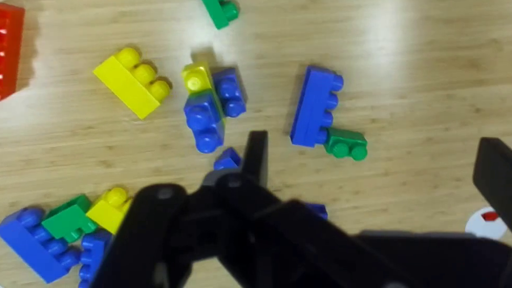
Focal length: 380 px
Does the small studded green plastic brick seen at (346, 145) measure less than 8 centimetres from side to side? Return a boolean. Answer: True
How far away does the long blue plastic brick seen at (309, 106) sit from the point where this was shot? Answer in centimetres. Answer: 60.0 centimetres
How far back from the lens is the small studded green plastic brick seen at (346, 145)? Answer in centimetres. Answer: 61.3 centimetres
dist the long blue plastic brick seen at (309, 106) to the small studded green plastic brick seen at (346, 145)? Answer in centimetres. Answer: 8.6 centimetres
